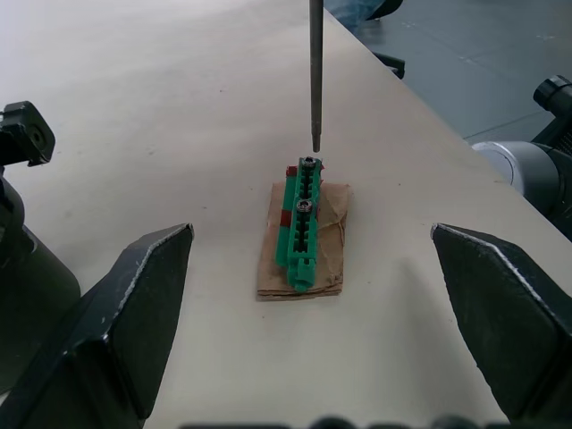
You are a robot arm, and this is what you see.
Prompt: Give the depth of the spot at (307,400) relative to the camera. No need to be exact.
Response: 0.09 metres

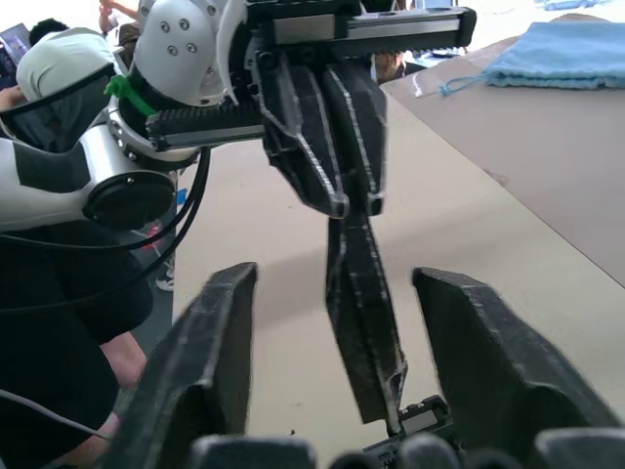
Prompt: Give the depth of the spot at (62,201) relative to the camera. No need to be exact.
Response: 0.27 metres

